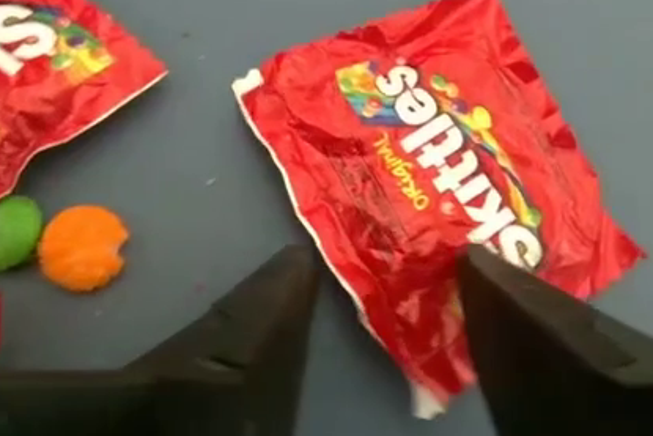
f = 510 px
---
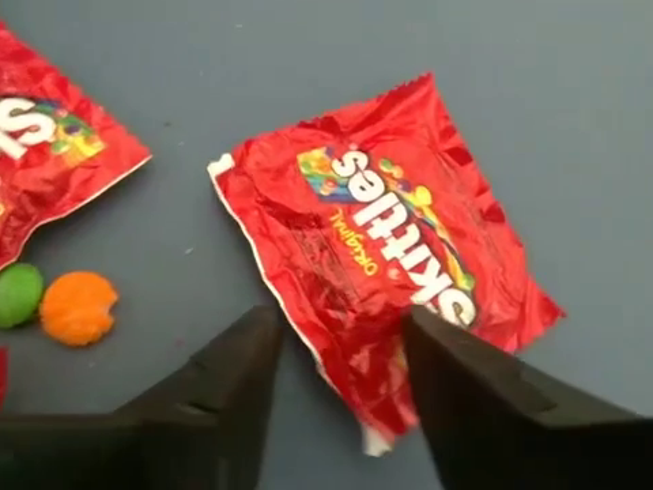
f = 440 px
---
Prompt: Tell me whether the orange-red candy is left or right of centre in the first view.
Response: left

